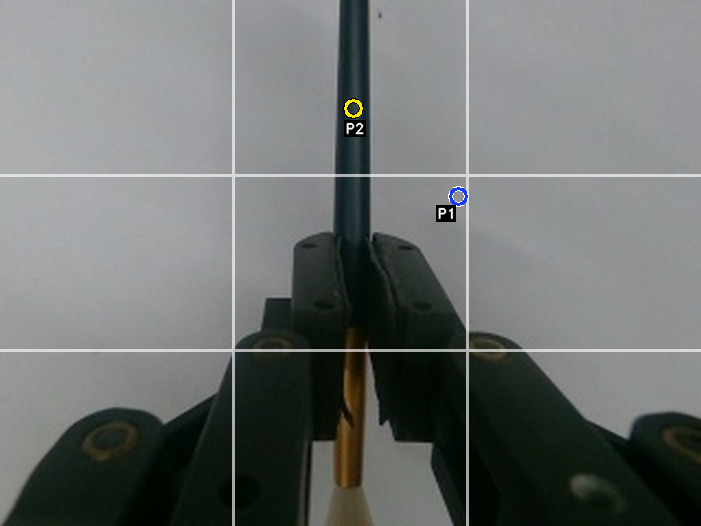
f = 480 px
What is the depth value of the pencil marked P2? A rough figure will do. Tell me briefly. 9 centimetres from the camera.
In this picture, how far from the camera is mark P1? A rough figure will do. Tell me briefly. Maybe 16 centimetres.
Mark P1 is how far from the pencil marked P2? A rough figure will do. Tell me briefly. 7 centimetres
